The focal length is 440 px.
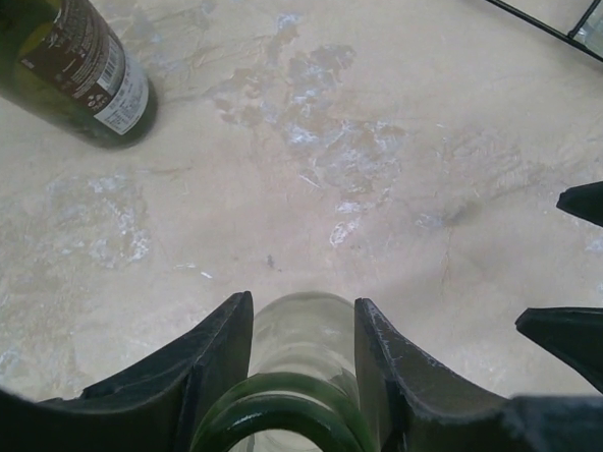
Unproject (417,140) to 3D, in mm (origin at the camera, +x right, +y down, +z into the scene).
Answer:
(100, -73, 374)

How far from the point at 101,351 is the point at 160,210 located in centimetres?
12.2

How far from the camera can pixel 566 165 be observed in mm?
376

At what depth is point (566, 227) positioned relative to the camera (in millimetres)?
373

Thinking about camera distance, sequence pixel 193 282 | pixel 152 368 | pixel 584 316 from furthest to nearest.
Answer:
pixel 193 282 → pixel 584 316 → pixel 152 368

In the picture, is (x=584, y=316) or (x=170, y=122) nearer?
(x=584, y=316)

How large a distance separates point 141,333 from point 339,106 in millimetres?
249

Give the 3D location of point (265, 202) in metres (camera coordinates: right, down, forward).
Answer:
(-0.030, -0.020, 0.368)

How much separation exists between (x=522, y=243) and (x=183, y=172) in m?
0.29

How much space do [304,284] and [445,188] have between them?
5.75 inches

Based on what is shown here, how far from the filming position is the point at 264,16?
37.8 centimetres

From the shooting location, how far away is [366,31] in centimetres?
37.9

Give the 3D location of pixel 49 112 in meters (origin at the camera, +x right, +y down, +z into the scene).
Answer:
(-0.149, -0.067, 0.268)

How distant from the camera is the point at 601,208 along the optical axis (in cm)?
22.3

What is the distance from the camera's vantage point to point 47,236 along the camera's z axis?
0.36 meters

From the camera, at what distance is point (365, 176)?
37.1cm

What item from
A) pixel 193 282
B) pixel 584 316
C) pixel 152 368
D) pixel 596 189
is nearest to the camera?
pixel 152 368

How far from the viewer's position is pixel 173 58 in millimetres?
374

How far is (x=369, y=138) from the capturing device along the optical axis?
0.37 meters

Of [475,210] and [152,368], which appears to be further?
[475,210]

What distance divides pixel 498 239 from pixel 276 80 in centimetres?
23.4

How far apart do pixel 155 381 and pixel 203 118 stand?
32.0 centimetres
